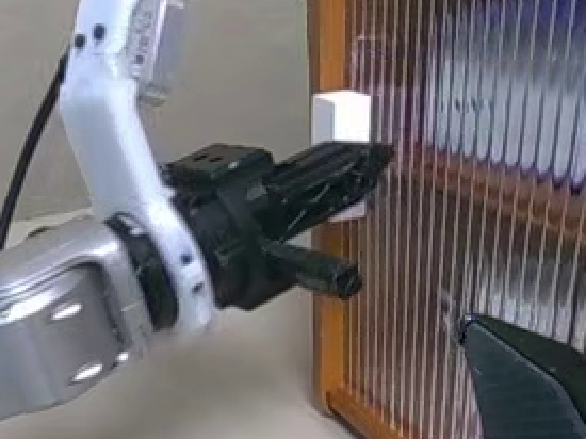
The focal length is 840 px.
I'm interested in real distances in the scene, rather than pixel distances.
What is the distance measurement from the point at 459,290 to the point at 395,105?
80mm

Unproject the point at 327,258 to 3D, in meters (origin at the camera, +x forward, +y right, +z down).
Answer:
(0.304, 0.011, 0.014)

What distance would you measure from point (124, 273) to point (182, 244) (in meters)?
0.022

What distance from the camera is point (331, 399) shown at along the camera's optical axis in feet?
1.422

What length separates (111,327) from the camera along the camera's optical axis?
0.914ft

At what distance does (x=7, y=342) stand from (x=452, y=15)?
0.196 meters

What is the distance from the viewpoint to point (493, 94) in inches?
12.49

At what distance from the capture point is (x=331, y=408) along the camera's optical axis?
1.432ft

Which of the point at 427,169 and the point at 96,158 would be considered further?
the point at 427,169

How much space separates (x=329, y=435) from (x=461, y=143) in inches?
6.95

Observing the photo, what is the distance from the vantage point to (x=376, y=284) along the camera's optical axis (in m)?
0.395

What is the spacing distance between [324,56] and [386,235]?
0.083 meters

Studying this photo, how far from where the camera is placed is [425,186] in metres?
0.356

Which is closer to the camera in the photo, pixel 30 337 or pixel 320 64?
pixel 30 337

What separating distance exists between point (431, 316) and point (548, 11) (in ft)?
0.446

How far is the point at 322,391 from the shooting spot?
1.412ft

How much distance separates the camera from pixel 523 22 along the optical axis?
29.7 centimetres

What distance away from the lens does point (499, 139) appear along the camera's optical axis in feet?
1.051

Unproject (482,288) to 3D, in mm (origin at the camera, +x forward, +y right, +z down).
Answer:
(343, 73, 28)

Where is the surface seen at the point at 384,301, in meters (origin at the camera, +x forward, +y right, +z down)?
(0.392, 0.041, 0.038)
